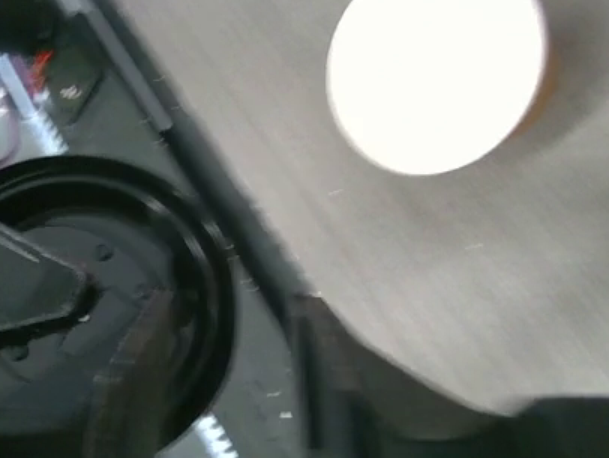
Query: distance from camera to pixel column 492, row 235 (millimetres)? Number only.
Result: 333
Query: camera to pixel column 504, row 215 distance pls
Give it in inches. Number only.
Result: 12.9
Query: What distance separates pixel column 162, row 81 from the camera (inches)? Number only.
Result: 18.2
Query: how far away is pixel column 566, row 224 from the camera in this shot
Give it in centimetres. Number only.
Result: 31.2
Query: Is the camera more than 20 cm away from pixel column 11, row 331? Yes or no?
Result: No.
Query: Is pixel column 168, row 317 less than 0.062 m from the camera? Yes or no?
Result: No.
